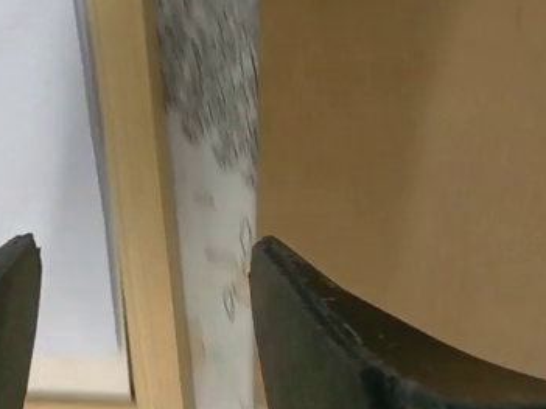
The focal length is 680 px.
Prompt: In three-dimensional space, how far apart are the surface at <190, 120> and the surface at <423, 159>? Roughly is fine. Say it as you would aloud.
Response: seven centimetres

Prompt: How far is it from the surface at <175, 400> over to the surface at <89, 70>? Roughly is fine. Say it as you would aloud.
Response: eleven centimetres

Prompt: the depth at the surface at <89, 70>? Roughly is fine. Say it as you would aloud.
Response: twenty centimetres

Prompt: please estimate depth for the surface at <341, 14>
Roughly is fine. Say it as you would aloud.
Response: nineteen centimetres

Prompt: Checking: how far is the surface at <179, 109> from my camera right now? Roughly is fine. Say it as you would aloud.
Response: twenty centimetres

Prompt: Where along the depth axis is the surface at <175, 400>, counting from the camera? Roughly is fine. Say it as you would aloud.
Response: twenty-one centimetres

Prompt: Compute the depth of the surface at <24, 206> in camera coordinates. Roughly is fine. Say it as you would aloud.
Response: twenty-one centimetres

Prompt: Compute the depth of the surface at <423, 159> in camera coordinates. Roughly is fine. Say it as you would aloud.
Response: twenty centimetres

